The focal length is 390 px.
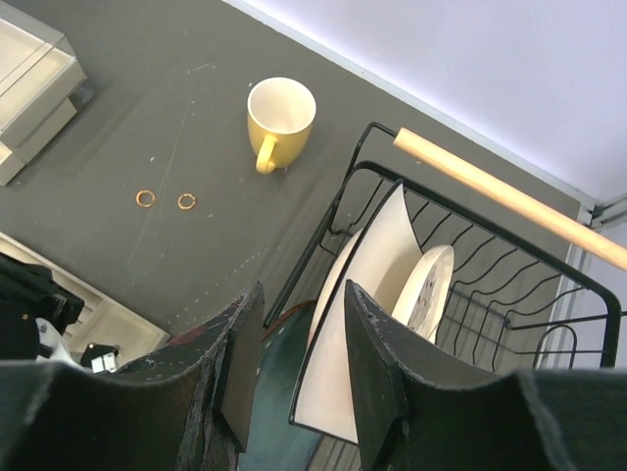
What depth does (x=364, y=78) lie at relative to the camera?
24.48 inches

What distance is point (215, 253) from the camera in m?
0.487

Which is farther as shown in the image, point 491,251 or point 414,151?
point 491,251

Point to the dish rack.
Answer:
(470,166)

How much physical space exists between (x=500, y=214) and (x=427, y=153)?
0.991 ft

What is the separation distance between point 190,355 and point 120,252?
441 mm

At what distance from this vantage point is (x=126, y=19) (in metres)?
0.582

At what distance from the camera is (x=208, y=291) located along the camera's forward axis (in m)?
0.470

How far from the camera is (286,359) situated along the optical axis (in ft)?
1.503

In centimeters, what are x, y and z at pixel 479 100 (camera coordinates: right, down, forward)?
(25.8, -21.4, 59.2)

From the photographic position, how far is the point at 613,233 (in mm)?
616

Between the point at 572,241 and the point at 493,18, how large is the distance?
1.028 ft

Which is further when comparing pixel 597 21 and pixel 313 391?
pixel 597 21

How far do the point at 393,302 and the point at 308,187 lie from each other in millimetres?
258

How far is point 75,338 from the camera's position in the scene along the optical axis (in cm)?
41.3

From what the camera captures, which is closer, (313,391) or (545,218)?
(313,391)

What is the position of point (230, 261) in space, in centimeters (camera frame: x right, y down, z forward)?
(-10.5, 2.9, 48.7)

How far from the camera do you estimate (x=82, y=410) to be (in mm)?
35
